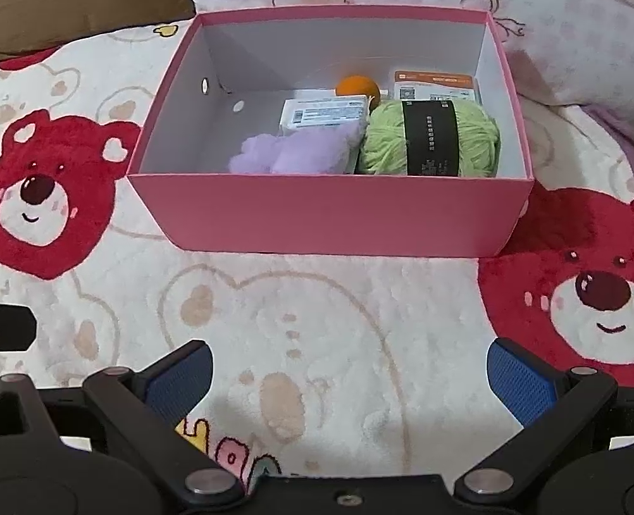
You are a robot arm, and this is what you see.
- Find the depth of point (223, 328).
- The camera is 35.5 centimeters from point (223, 328).
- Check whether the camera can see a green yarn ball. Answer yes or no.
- yes
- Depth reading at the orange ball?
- It's 42.7 centimeters away.
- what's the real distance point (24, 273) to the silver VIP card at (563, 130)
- I don't see the silver VIP card anywhere in the frame.
